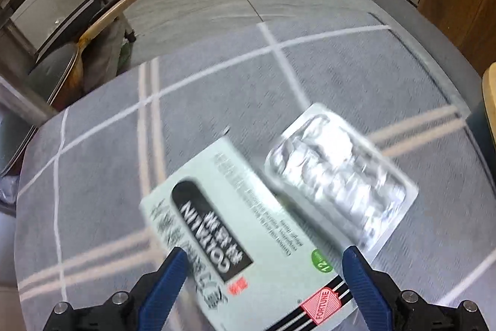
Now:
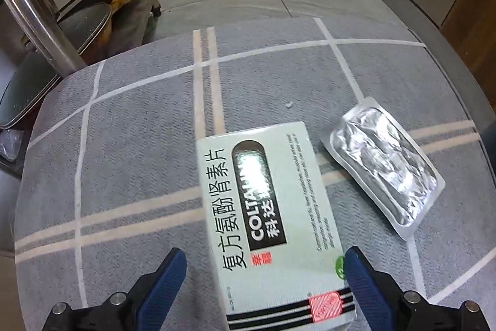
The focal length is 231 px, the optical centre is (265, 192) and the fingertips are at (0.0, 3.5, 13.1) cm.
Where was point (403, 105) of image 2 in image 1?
[362, 103]
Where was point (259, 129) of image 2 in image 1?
[192, 164]
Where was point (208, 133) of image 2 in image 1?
[151, 173]
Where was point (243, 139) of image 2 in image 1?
[181, 177]
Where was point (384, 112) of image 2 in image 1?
[333, 118]
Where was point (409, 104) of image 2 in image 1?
[369, 101]
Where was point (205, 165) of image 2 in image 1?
[151, 211]
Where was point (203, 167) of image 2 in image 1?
[149, 212]
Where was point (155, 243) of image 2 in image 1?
[121, 282]
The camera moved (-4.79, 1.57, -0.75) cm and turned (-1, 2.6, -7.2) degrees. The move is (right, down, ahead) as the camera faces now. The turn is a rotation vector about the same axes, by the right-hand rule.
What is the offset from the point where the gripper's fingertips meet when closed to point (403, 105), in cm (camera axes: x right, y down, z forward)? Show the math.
In image 1: (362, 103)
Lens distortion: too large to triangulate
Depth by eye ≈ 16.7 cm
Right of the camera ≈ 12.3 cm
Down from the camera ≈ -7.7 cm
From the fingertips = (right, down, depth) − fingertips = (12.3, -7.7, 16.7) − (0.0, 3.5, 13.1) = (12.3, -11.2, 3.6) cm
Between the fingers? no
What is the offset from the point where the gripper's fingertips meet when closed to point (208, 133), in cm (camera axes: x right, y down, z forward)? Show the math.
In image 1: (151, 173)
Lens distortion: too large to triangulate
Depth by eye ≈ 16.0 cm
Right of the camera ≈ -4.1 cm
Down from the camera ≈ -4.3 cm
From the fingertips = (right, down, depth) − fingertips = (-4.1, -4.3, 16.0) − (0.0, 3.5, 13.1) = (-4.1, -7.8, 2.9) cm
Between the fingers? no
